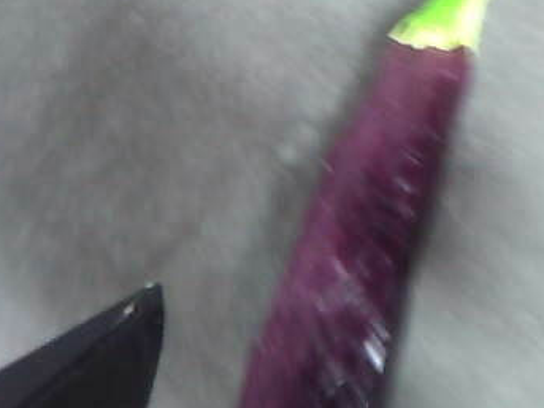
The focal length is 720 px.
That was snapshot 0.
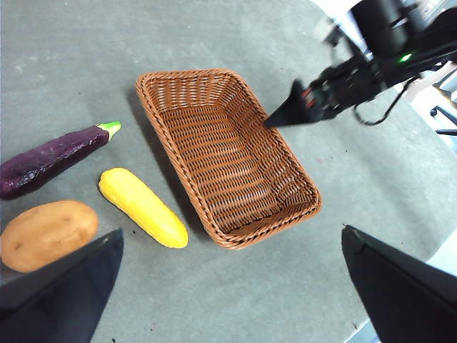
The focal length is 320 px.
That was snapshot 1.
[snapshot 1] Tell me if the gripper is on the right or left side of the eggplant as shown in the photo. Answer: right
